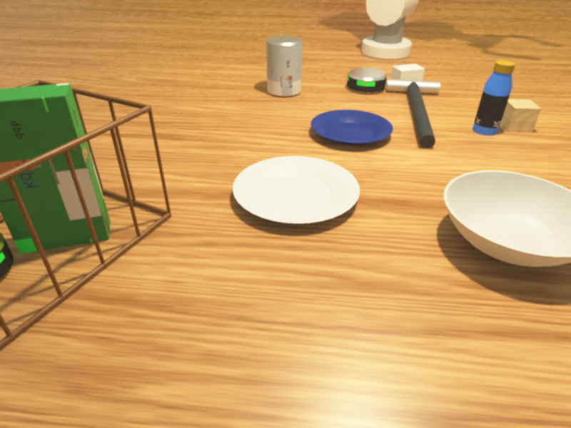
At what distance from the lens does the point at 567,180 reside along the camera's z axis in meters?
0.62

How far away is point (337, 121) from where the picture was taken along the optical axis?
0.77 m

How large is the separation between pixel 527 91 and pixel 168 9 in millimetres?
1392

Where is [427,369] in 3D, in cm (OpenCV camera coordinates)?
(12.1, 13.3, 35.7)

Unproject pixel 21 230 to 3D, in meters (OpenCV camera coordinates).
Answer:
(-0.289, 0.018, 0.458)

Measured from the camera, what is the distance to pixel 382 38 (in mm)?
1124

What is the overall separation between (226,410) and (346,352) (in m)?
0.11

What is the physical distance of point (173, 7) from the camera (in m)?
1.74

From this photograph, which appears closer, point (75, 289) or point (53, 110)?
point (53, 110)

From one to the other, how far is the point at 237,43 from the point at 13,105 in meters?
0.97

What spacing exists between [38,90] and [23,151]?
61mm

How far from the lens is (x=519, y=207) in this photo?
0.53m

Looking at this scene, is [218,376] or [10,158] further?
[10,158]

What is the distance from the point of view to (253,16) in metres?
1.59

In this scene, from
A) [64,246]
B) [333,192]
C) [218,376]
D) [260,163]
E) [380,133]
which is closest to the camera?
[218,376]

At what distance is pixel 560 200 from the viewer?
19.91 inches

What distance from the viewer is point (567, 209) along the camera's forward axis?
1.633 feet
